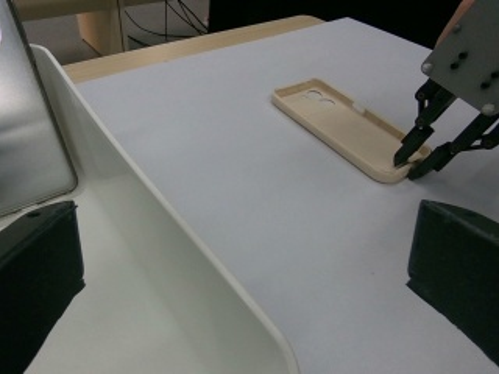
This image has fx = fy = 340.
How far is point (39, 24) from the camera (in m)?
2.207
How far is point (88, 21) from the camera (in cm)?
188.5
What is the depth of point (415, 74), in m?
0.481
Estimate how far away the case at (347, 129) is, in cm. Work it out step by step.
Physical span ≈ 16.6 cm
Edges: (281, 89), (408, 167)
Span in pixels = sqrt((408 - 281)^2 + (167 - 89)^2) = 149 px
Depth = focal length * physical span / span in pixels = 340 * 16.6 / 149 = 37.9 cm
